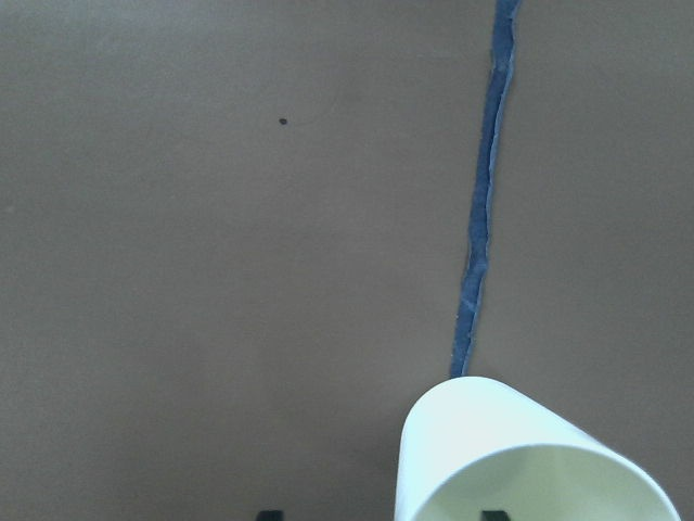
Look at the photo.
- Estimate how far the spot at pixel x=652, y=466 lies from the spot at pixel x=472, y=385 in the physical scene. I need it in inches.
= 3.6
- In this picture, how far from the camera is the spot at pixel x=278, y=185? I need it in inches.
= 8.2
- Find the distance between the spot at pixel x=71, y=363 and the camera. I need it in inches.
= 8.6
